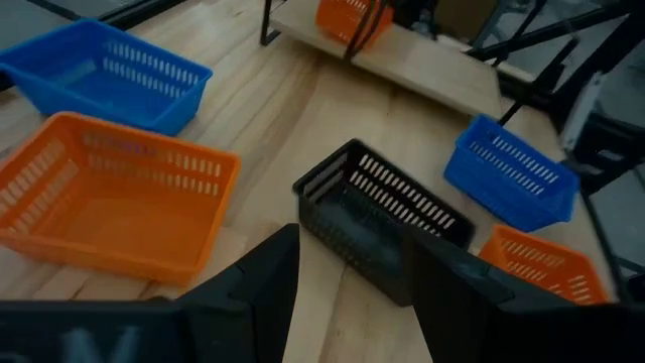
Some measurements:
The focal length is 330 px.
The alignment correction needed for the orange basket at (542, 262) in the tool frame is 22.3 centimetres to the right and 14.2 centimetres down.
The sideways correction needed to align the end effector with the blue basket at (480, 166) is 18.1 centimetres to the right.
